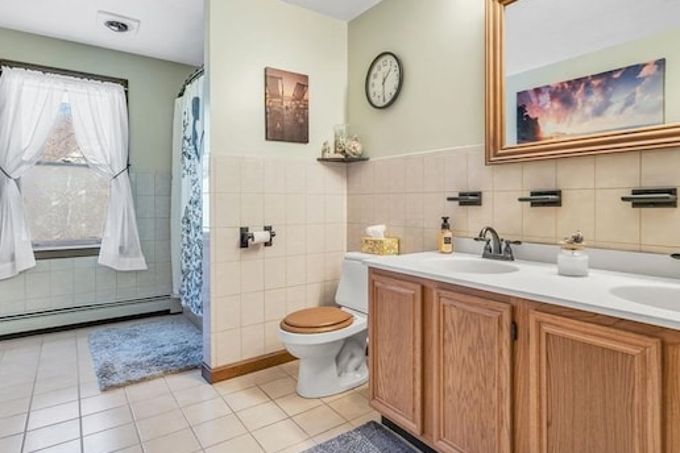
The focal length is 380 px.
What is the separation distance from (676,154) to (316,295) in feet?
7.06

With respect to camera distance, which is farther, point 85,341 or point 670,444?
point 85,341

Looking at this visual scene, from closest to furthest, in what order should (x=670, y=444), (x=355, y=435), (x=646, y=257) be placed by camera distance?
(x=670, y=444)
(x=646, y=257)
(x=355, y=435)

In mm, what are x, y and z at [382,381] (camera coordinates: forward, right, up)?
(1758, 199, -697)

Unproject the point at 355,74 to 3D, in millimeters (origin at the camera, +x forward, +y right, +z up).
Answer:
(2712, 116, 1114)

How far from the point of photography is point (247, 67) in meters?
2.40

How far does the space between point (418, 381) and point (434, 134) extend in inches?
51.4

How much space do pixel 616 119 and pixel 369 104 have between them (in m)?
1.55

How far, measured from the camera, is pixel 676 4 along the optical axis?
121 cm

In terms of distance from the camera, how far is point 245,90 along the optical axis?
2407 mm

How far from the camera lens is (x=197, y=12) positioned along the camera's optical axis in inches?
106

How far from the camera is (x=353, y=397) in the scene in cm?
215

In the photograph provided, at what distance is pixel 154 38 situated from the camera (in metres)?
3.15

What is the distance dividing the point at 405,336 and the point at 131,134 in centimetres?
321

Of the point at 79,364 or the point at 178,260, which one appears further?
the point at 178,260

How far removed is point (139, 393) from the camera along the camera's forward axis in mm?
2287

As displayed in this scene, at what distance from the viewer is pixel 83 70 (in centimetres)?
331

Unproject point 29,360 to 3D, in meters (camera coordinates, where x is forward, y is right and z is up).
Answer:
(2.79, -2.11, -0.91)

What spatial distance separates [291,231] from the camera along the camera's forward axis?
262 cm

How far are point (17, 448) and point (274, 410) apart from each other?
1096 mm

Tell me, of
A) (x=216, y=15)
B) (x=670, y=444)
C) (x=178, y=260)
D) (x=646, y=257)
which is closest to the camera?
(x=670, y=444)

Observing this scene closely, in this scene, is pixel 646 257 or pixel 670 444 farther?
pixel 646 257

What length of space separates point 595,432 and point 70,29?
13.2 feet
